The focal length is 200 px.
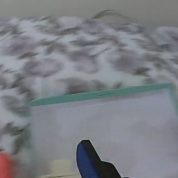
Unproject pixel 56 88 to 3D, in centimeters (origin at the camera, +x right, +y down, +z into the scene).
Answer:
(-5.3, -0.1, 32.6)

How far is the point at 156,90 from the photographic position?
13.19 inches

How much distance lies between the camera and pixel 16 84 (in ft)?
1.07

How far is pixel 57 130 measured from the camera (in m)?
0.29

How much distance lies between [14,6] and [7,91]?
247 millimetres

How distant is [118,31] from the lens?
17.29 inches

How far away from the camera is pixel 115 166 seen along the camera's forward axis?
268 millimetres

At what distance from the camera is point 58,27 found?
0.42 metres

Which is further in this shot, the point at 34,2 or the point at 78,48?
the point at 34,2

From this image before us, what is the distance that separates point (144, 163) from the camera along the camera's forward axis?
274 millimetres

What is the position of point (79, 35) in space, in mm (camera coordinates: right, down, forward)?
(-17, -110, 415)

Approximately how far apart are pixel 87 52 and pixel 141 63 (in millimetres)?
108

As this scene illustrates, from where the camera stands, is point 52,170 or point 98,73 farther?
point 98,73

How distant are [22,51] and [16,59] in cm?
2.4

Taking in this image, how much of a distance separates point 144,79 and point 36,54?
0.673ft

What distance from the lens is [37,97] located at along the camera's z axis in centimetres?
31.7

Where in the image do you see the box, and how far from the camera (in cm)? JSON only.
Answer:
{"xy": [98, 93], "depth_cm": 30.5}

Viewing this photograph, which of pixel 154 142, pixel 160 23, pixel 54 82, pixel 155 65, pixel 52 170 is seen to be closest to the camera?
pixel 52 170
